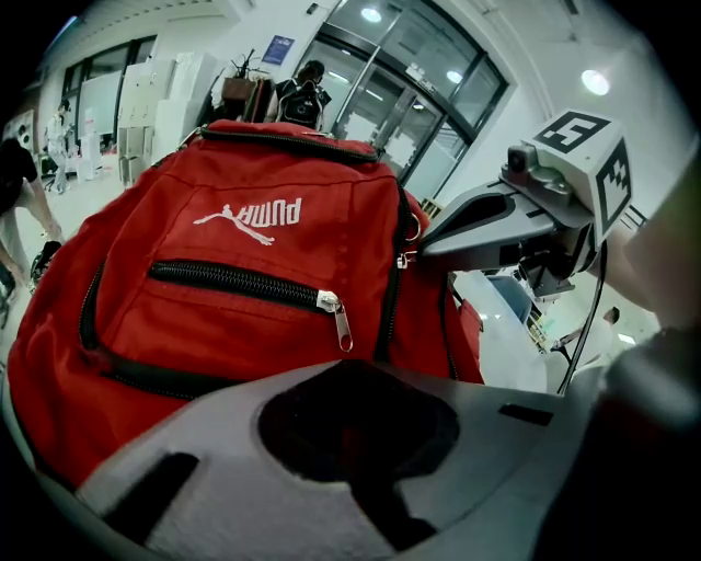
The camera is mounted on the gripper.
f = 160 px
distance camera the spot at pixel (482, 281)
0.57 m.
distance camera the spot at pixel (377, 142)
2.36 m.
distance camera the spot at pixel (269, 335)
0.09 m.
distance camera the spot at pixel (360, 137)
2.26 m.
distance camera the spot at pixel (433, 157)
2.68 m.
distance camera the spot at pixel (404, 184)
3.00 m.
